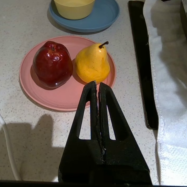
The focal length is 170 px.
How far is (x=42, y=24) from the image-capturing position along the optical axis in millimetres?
456

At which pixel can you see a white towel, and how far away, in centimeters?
(176, 103), 36.0 centimeters

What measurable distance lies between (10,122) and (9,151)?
0.053 m

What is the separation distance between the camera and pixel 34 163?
0.867 feet

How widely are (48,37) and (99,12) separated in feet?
0.589

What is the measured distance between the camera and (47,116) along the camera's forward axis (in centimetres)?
31.3

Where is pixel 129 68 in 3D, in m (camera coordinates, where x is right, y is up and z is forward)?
(0.084, 0.059, 0.412)

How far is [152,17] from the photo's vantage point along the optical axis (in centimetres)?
51.4

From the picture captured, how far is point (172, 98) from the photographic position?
367mm

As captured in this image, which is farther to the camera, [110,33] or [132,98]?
[110,33]

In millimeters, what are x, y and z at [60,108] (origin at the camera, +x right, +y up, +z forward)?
(-60, -28, 307)

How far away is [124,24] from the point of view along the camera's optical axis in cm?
50.3

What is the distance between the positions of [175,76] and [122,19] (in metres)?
0.234

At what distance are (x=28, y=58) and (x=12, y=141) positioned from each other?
0.175 m

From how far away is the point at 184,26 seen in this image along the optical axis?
1.390 ft

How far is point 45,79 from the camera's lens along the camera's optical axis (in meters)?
0.298

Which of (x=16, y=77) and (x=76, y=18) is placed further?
(x=76, y=18)

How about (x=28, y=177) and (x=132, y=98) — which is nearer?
(x=28, y=177)
